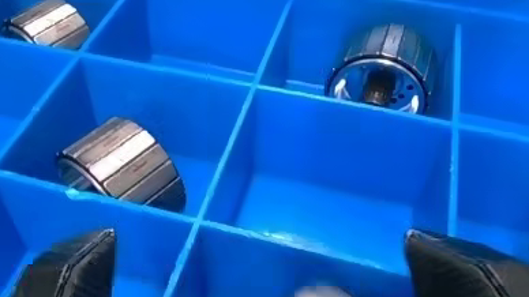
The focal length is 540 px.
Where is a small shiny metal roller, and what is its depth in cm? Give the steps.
Pixel: (120, 164)
Endpoints: (69, 146), (178, 172)
Apparent span = sqrt((178 - 69)^2 + (172 - 146)^2) = 112 px
Physical span ≈ 3.0 cm
Distance from the camera = focal length * physical span / apparent span = 540 * 3.0 / 112 = 14.5 cm
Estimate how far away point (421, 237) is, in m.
0.097
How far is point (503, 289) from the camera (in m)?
0.072
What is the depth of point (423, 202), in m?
0.147
